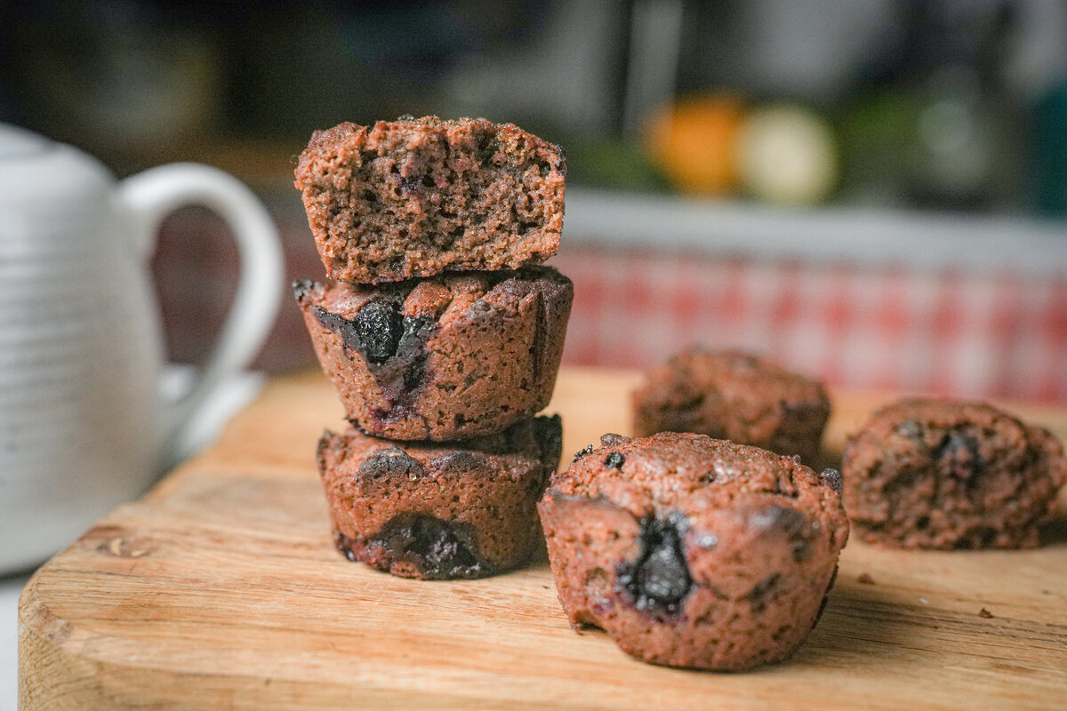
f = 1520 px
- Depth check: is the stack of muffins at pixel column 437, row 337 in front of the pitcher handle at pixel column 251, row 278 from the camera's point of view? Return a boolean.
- True
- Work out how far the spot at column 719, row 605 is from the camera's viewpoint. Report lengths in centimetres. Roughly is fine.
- 36 centimetres
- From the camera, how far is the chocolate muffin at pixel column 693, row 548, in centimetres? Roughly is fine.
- 36 centimetres
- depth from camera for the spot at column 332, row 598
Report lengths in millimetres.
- 390 millimetres
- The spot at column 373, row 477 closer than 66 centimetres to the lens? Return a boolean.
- True
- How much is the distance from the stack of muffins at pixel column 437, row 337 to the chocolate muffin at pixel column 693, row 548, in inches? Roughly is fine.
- 3 inches
